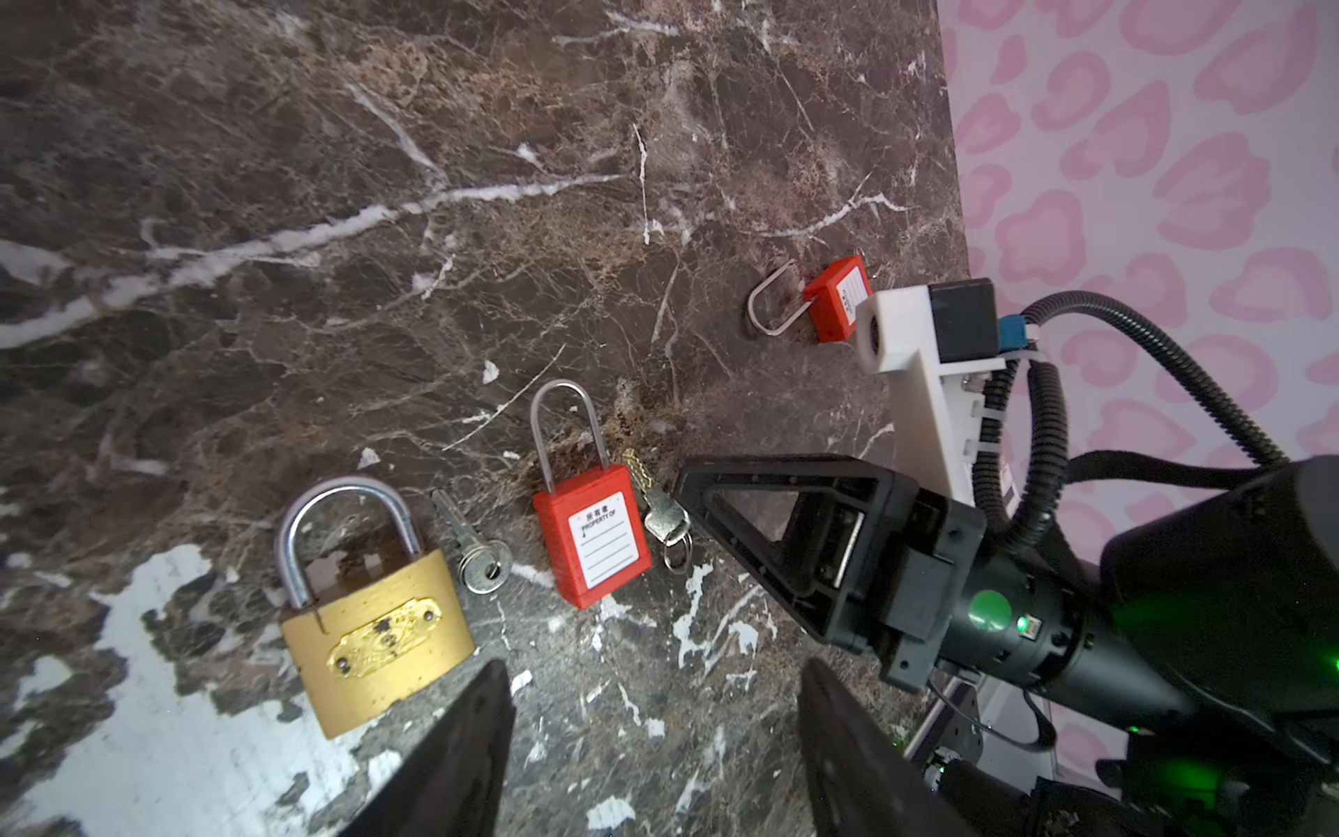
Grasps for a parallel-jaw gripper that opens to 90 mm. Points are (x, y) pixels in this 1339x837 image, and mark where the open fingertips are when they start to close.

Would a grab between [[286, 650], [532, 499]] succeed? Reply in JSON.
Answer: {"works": false, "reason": "blocked"}

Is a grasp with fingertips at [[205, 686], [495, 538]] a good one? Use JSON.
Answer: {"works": true}

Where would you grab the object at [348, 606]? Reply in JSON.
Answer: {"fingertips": [[237, 644], [467, 534]]}

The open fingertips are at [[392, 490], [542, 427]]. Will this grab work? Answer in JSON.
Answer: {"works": false, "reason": "blocked"}

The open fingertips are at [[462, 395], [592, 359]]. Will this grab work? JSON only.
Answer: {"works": false, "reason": "slips"}

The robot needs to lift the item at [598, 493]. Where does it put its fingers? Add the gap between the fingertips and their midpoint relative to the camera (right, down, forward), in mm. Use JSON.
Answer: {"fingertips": [[557, 422], [586, 622]], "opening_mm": 84, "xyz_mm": [-35, 43, 205]}

